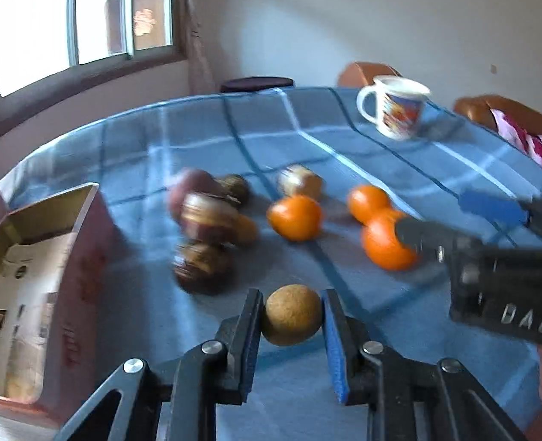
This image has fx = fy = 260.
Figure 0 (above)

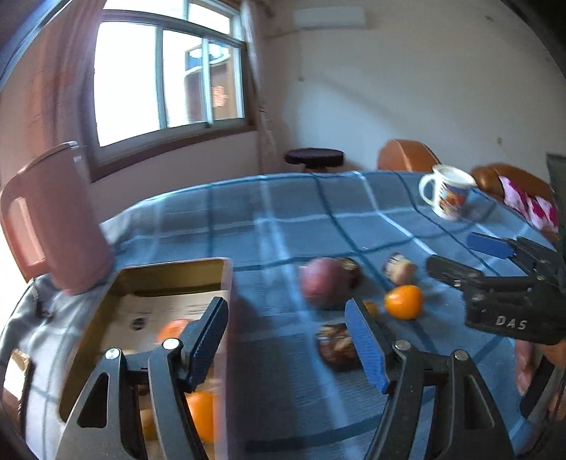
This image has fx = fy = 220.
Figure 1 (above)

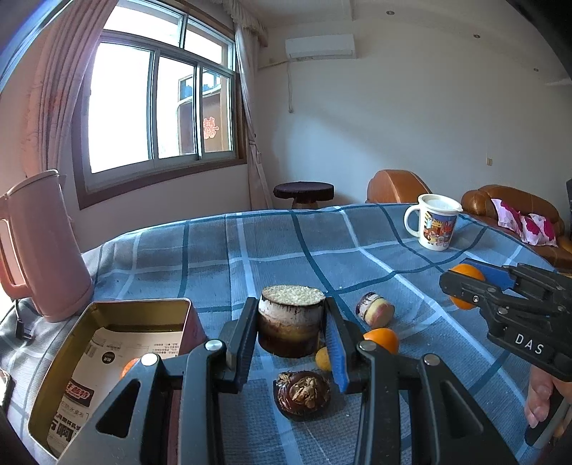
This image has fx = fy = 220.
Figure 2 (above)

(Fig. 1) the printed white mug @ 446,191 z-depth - 34.1 cm.
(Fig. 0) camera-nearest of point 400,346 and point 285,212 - Point 400,346.
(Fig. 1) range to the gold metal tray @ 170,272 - 22.0 cm.
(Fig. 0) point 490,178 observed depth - 28.1 cm.
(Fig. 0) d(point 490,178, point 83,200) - 50.7 cm.
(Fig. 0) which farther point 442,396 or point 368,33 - Point 368,33.
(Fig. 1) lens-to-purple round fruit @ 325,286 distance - 18.7 cm.
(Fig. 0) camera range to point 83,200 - 20.8 cm.
